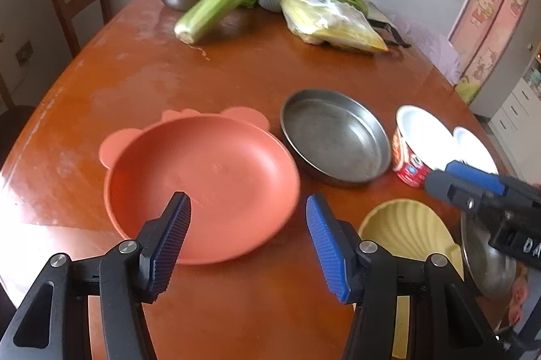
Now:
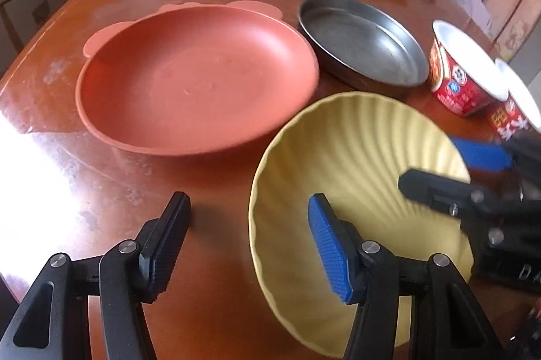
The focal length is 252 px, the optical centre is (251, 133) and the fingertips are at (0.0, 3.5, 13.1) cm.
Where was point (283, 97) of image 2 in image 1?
[271, 208]
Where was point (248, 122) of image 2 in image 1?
[245, 230]
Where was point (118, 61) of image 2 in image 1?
[133, 168]
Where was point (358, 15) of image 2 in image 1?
[331, 103]
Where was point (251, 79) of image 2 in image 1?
[245, 188]
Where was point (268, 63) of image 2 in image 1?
[259, 174]
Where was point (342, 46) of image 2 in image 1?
[317, 141]
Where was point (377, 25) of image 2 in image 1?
[348, 111]
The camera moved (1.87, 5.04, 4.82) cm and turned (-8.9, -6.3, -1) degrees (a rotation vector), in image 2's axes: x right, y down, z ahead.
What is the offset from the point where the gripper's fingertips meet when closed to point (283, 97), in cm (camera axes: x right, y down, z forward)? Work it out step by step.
Match in image 1: (271, 208)
Lens distortion: small
Without the rotation = (271, 208) rotated by (8.9, 6.3, 1) degrees = (297, 168)
Parallax in y = 168 − 97 = 71 px
Pixels from centre = 168 − 133 = 35 px
Depth = (focal length × move down − pixels from centre × move ahead) ÷ parallax = (252 × 5.04 − 35 × 4.82) ÷ 71 = (1270.08 − 168.7) ÷ 71 = 1101.38 ÷ 71 = 15.5 cm
Right of the camera = (x − centre x) × depth ÷ focal length = (283 − 251) × 15.5 ÷ 252 = 2.0 cm
Down from the camera = (y − centre y) × depth ÷ focal length = (97 − 133) × 15.5 ÷ 252 = -2.2 cm
From the fingertips = (right, down, depth) − fingertips = (2.0, -2.2, 15.5) − (0.0, 3.5, 13.1) = (2.0, -5.7, 2.4) cm
Between the fingers? no
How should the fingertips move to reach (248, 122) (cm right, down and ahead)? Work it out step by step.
Match in image 1: (245, 230)
Lens distortion: too large to triangulate
Estimated depth ≈ 15.2 cm
Right of the camera = (x − centre x) × depth ÷ focal length = (248 − 251) × 15.2 ÷ 252 = -0.2 cm
Down from the camera = (y − centre y) × depth ÷ focal length = (122 − 133) × 15.2 ÷ 252 = -0.7 cm
From the fingertips = (right, down, depth) − fingertips = (-0.2, -0.7, 15.2) − (0.0, 3.5, 13.1) = (-0.2, -4.2, 2.1) cm
Between the fingers? no
